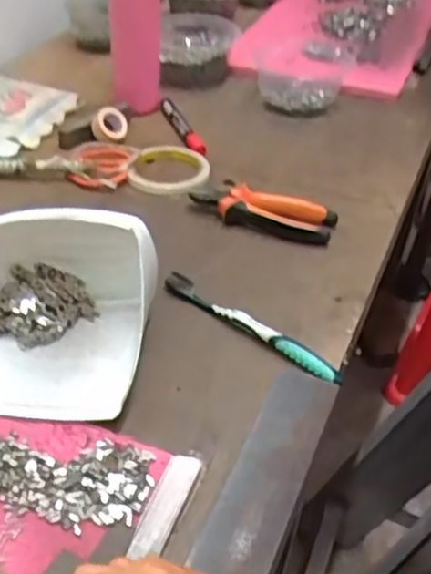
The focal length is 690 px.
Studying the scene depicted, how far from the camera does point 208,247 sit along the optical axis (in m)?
0.705

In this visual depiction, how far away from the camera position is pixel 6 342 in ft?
1.827

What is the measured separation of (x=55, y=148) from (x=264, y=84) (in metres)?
0.310

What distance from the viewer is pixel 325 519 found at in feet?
3.674

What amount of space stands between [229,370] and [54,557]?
0.699 ft

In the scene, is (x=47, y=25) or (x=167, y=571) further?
(x=47, y=25)

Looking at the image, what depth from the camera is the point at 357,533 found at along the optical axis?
116.9 cm

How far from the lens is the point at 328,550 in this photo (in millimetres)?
1120

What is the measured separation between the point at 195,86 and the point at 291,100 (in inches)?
5.68

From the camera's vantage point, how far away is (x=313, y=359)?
1.833ft

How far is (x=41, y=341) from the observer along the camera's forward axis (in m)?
0.559

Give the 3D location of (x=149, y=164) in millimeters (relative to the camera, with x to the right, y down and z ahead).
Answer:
(-79, -144, 834)

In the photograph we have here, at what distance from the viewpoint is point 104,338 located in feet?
1.856

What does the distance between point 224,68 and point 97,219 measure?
0.529 m

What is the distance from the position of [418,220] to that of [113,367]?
5.532 feet

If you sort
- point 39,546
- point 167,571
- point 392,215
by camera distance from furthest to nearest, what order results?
1. point 392,215
2. point 39,546
3. point 167,571

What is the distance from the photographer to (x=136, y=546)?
42.1 cm

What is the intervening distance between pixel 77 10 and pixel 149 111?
271 mm

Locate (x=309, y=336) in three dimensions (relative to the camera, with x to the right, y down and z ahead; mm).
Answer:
(80, 43, 599)

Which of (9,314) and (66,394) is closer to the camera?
(66,394)

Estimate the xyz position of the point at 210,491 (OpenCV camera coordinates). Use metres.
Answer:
(-0.004, 0.143, 0.474)

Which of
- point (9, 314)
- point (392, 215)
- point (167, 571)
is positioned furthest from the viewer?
point (392, 215)

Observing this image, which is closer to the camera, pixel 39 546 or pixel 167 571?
pixel 167 571
